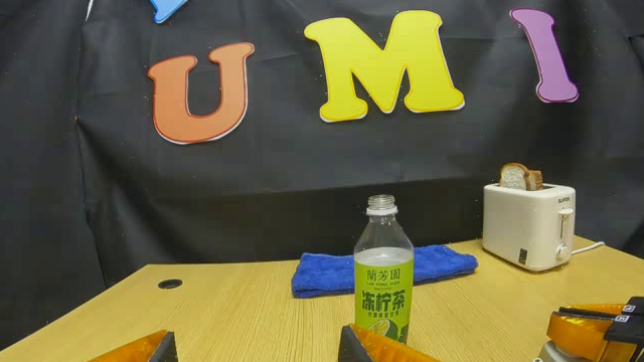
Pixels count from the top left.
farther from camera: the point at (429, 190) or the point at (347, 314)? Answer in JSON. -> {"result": "point at (429, 190)"}
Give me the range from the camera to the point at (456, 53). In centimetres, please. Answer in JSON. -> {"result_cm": 55.6}
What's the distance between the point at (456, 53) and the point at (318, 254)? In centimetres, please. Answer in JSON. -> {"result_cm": 53.3}
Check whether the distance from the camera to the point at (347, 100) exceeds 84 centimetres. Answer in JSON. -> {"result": false}
